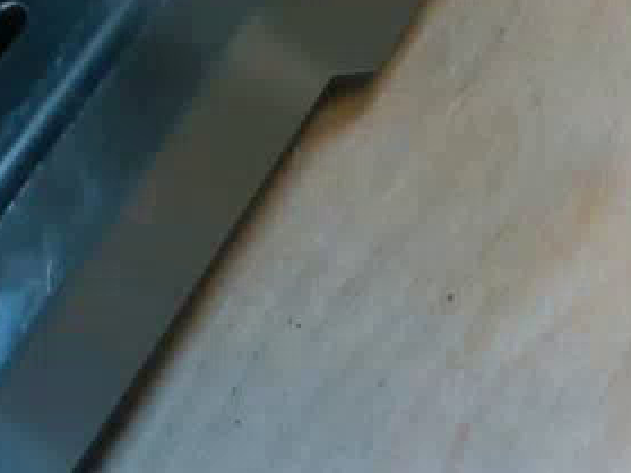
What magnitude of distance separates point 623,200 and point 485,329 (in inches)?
1.45

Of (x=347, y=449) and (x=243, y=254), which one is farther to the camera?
(x=243, y=254)

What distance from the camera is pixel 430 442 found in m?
0.234

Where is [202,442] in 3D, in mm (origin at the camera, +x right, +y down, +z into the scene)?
(-20, 36, 239)

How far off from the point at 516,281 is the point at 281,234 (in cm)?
4.5

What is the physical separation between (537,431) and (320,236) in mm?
55

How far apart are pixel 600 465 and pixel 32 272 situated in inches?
3.87

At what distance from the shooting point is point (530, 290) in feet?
0.806

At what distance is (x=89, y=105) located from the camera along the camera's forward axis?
206 mm

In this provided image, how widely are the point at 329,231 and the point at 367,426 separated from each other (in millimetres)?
40

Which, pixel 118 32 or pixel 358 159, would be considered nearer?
pixel 118 32

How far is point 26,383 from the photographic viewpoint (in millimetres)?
199

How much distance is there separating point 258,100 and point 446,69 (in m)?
0.056

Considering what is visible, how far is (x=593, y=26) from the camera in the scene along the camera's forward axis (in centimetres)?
27.2

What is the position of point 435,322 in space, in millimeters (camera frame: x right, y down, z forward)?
(21, 15, 245)

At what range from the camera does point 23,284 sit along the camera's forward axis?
19.9cm

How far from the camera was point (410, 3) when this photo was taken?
0.257 meters

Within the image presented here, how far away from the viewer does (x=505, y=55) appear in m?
0.271

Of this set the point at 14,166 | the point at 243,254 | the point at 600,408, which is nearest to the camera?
the point at 14,166

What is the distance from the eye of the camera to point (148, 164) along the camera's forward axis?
0.689 feet

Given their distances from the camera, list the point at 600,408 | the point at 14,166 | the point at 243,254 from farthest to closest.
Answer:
the point at 243,254, the point at 600,408, the point at 14,166

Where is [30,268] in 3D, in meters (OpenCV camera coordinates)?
(-0.040, 0.005, 0.199)

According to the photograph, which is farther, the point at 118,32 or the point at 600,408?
the point at 600,408
